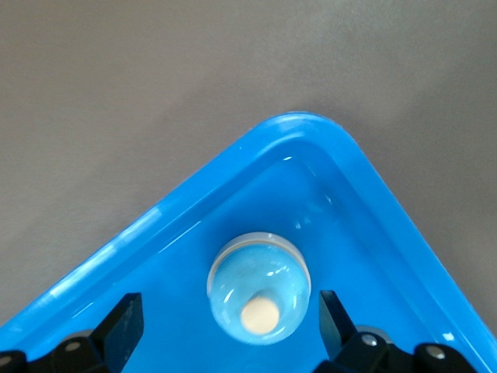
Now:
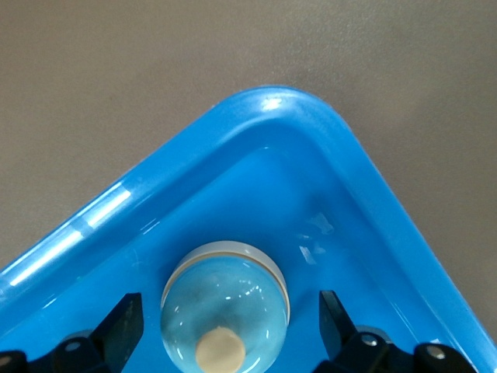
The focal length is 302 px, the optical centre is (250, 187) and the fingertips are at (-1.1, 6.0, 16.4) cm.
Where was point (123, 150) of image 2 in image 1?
[175, 161]
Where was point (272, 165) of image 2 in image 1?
[292, 171]
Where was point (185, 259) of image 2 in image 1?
[226, 248]
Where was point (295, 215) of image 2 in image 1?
[310, 206]
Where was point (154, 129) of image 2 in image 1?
[199, 144]
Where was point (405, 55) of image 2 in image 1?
[401, 80]
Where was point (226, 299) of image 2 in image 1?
[261, 277]
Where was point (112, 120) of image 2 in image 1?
[165, 137]
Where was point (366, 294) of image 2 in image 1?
[371, 273]
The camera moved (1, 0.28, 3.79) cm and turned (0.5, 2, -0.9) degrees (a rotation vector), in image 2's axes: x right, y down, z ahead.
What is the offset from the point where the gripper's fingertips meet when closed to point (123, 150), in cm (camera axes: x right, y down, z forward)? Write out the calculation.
In image 1: (175, 161)
Lens distortion: small
With the camera's turn undone = (175, 161) rotated by (-0.5, -2, 0.9) degrees = (164, 162)
Shift in x = 164 - 123 = 41 px
Pixels from centre = 164 - 250 = -86 px
Depth = (focal length * move right - pixels from centre * move ahead) / shift = (302 * 1 - (-86) * 3.79) / 41 = (302 - (-325.94)) / 41 = 627.94 / 41 = 15.3 cm
Right of the camera = (x - centre x) * depth / focal length = (123 - 250) * 15.3 / 302 = -6.4 cm
Down from the camera = (y - centre y) * depth / focal length = (150 - 187) * 15.3 / 302 = -1.9 cm
Offset = (right, down, depth) - fingertips = (-6.4, -1.9, 15.3) - (-1.1, 6.0, 16.4) = (-5.3, -7.9, -1.1) cm
If I closed now, would that point be between the fingertips? no
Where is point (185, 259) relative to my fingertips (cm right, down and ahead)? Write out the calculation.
In image 1: (226, 248)
Lens distortion: small
With the camera's turn undone = (226, 248) rotated by (-0.5, -2, 0.9) degrees = (214, 250)
Shift in x = 214 - 185 = 29 px
Pixels from centre = 214 - 250 = -36 px
Depth = (focal length * move right - pixels from centre * move ahead) / shift = (302 * 1 - (-36) * 3.79) / 29 = (302 - (-136.44)) / 29 = 438.44 / 29 = 15.1 cm
Right of the camera = (x - centre x) * depth / focal length = (185 - 250) * 15.1 / 302 = -3.2 cm
Down from the camera = (y - centre y) * depth / focal length = (259 - 187) * 15.1 / 302 = 3.6 cm
Offset = (right, down, depth) - fingertips = (-3.2, 3.6, 15.1) - (-1.1, 6.0, 16.4) = (-2.1, -2.4, -1.3) cm
If I closed now, would that point be between the fingertips? no
